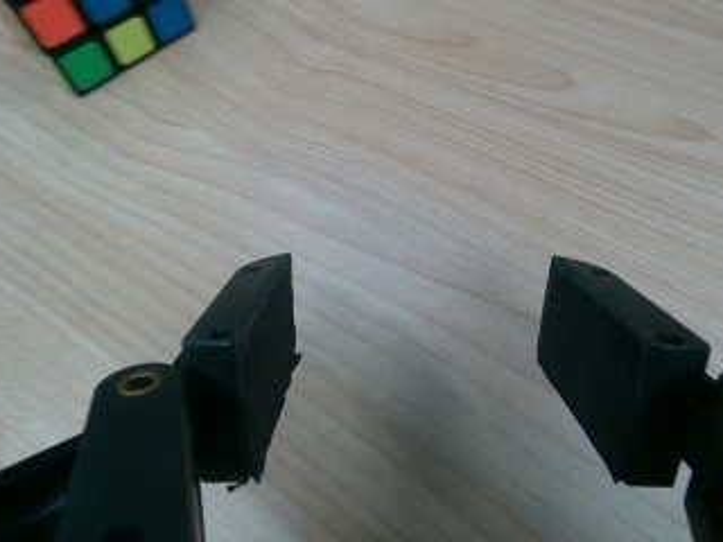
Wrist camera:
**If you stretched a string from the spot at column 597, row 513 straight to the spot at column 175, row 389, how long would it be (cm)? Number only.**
10.4

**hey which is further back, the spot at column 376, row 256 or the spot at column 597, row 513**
spot at column 376, row 256

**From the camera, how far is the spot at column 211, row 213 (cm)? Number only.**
16.0

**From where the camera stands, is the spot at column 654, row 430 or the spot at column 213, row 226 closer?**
spot at column 654, row 430

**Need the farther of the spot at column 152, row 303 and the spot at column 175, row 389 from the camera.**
spot at column 152, row 303

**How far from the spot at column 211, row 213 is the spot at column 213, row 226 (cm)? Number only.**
0.5

